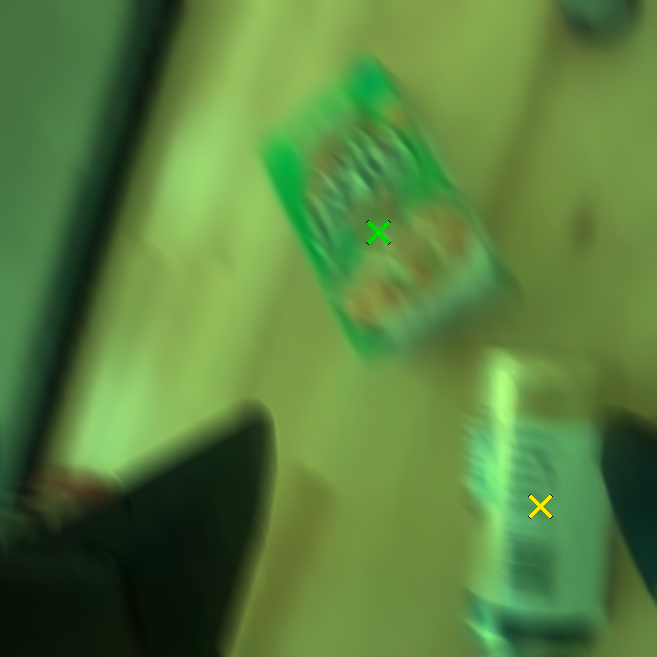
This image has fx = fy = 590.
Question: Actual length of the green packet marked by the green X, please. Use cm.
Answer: I'd guess 12.2 centimeters.

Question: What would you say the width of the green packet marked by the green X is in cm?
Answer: I'd estimate 7.3 centimeters.

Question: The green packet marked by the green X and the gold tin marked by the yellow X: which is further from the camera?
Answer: I think the green packet.

